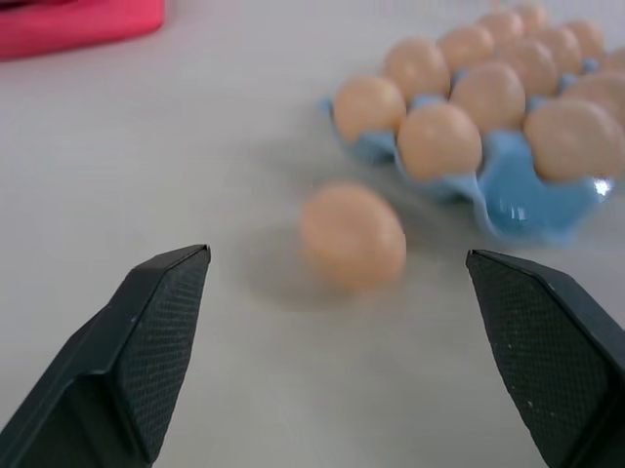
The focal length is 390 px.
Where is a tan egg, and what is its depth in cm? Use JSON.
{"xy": [353, 233], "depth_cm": 14.3}
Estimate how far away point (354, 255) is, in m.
0.142
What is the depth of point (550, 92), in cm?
22.5
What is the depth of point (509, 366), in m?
0.082
